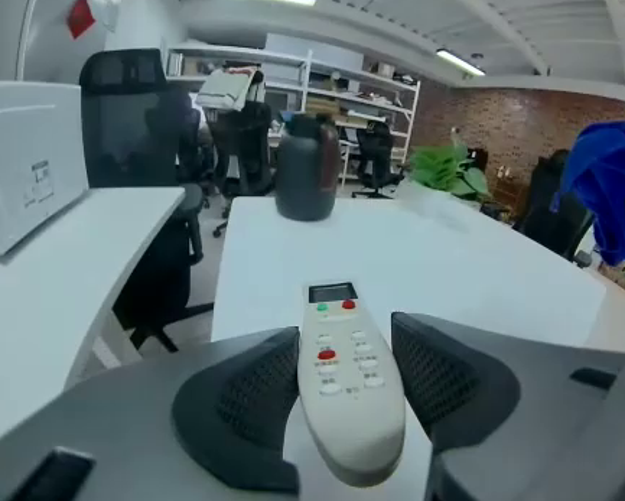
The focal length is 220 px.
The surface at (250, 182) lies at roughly 1499 mm from the camera.
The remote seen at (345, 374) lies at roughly 86 mm from the camera.
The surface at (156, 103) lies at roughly 641 mm from the camera.
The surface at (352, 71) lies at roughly 2516 mm from the camera.
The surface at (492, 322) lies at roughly 233 mm from the camera.
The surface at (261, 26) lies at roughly 2372 mm from the camera.
